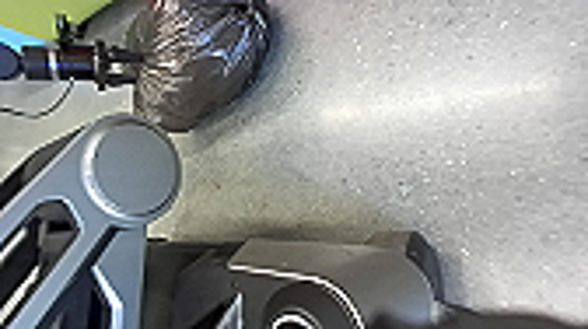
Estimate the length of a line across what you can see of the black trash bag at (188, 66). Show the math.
True size ≈ 21.2 cm
Endpoints: (145, 66), (260, 66)
Apparent size = 260 - 145 = 115 px
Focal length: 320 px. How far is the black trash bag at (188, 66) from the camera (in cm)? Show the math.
Distance = focal length × true size / apparent size = 320 × 21.2 / 115 = 59.0 cm
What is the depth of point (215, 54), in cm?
56.7
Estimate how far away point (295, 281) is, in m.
0.268
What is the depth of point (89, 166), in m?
0.295
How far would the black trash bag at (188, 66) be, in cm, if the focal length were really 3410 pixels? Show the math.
Distance = focal length × true size / apparent size = 3410 × 21.2 / 115 = 628.6 cm
